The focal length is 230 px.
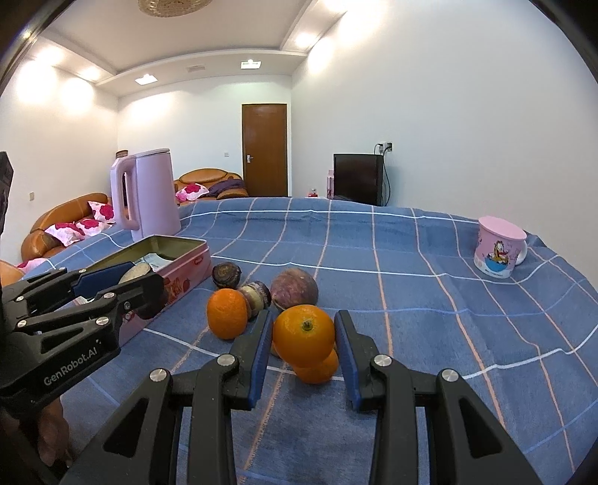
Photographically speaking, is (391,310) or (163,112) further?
(163,112)

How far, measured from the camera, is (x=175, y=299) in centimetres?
25.2

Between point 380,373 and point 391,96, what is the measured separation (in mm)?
1921

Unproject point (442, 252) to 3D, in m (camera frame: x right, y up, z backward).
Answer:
(0.269, 0.008, -0.380)

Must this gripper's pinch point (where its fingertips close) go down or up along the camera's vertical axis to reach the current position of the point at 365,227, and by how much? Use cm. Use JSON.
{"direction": "up", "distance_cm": 9.4}

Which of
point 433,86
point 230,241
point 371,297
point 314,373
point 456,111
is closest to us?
point 314,373

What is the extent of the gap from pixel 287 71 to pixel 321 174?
8.413 ft

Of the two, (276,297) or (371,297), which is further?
(371,297)

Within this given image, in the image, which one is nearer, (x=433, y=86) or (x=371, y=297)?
(x=371, y=297)

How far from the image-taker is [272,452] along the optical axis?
10.3 cm

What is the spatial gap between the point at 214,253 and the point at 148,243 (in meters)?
0.128

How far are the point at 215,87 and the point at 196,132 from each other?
100.2 centimetres

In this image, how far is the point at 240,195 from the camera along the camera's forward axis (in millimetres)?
3264

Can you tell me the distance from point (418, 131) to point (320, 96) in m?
1.910

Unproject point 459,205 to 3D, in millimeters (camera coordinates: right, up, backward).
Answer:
(884, 288, -1038)

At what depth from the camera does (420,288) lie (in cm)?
27.3

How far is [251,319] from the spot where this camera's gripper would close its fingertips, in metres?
0.117

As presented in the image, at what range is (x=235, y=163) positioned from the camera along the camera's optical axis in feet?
13.041

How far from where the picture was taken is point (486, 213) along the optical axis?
873 millimetres

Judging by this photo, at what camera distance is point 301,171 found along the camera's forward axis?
3755 millimetres

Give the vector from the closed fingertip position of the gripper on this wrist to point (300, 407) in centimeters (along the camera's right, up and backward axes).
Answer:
(-0.2, -7.0, -0.8)

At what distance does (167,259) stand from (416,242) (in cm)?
46.3

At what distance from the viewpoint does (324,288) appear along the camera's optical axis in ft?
0.926

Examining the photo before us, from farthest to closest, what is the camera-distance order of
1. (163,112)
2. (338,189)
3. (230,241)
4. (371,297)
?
(163,112), (338,189), (230,241), (371,297)

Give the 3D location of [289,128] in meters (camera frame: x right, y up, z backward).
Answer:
(-0.238, 2.542, -4.025)

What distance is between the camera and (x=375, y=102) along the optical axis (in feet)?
5.090

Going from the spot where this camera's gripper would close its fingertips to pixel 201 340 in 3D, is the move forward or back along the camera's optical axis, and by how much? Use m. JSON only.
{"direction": "forward", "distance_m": 0.066}
